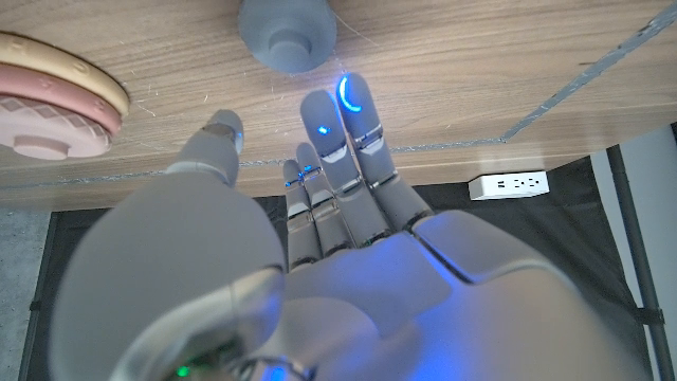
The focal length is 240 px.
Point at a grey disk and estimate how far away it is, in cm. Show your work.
Position in the image: (288, 31)
Edge pixels: (240, 37), (336, 37)
Apparent size = 336 - 240 = 96 px
Actual size: about 5.9 cm
Distance from the camera = focal length * actual size / apparent size = 240 * 5.9 / 96 = 14.8 cm
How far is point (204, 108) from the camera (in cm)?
24.3
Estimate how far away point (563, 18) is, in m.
0.16
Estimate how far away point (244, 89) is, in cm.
21.8
